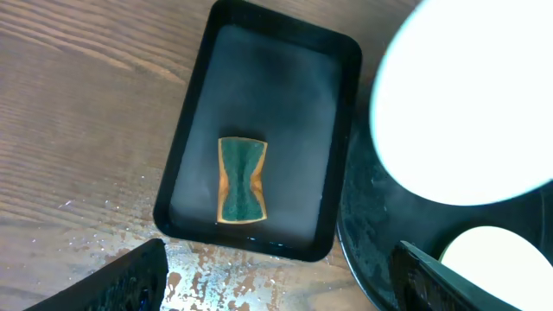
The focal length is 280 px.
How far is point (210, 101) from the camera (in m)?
0.336
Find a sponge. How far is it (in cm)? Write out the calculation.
Position in the image: (240, 180)
Opposite edges: (241, 224), (242, 137)
Size in the image = sqrt((242 - 241)^2 + (224 - 137)^2) = 87 px
True size ≈ 9.3 cm
Depth = focal length * true size / size in the image = 280 * 9.3 / 87 = 29.9 cm
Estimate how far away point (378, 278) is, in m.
0.344
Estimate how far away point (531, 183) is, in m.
0.229
